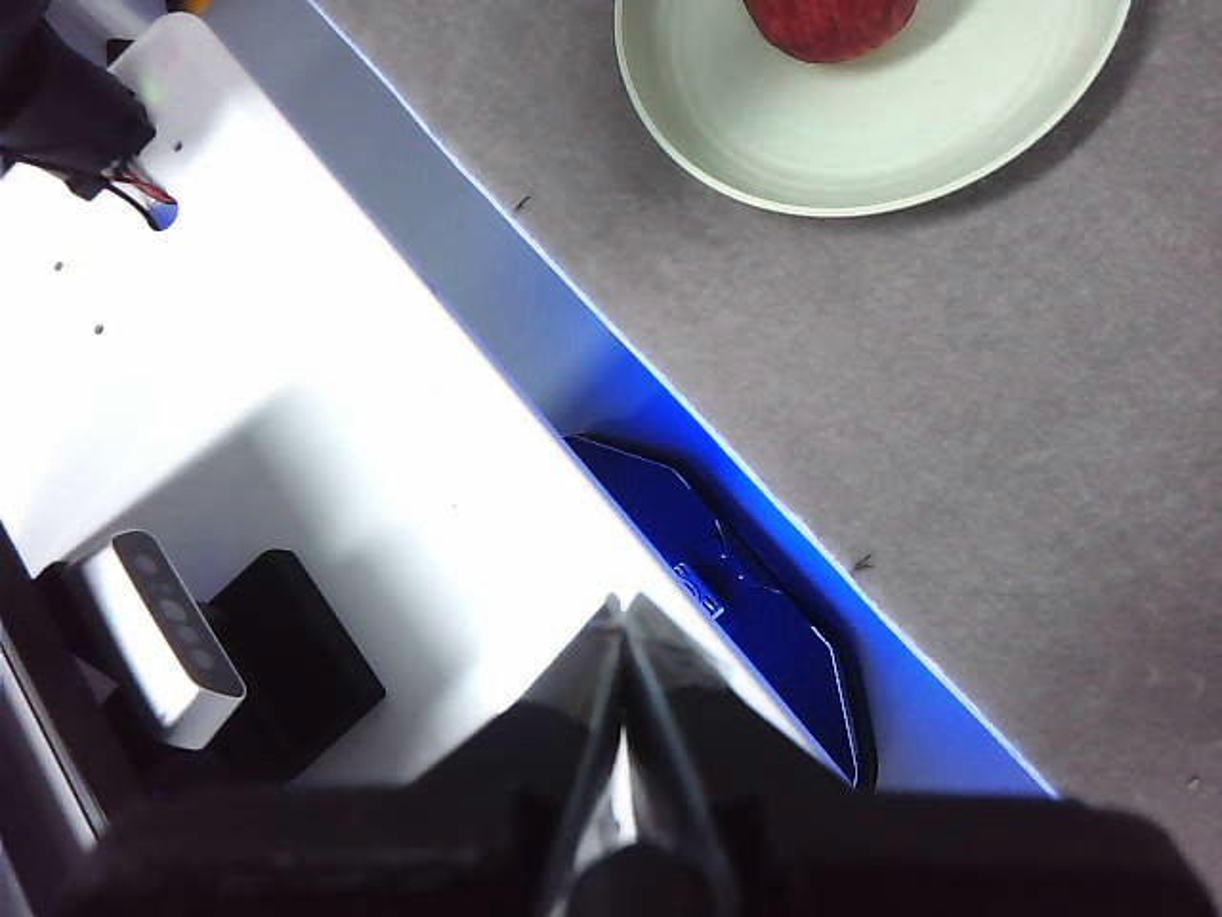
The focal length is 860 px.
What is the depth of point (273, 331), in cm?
41.4
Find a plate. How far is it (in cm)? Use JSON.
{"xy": [898, 134], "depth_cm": 34.7}
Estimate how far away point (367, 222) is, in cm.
41.0
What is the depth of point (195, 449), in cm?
41.7
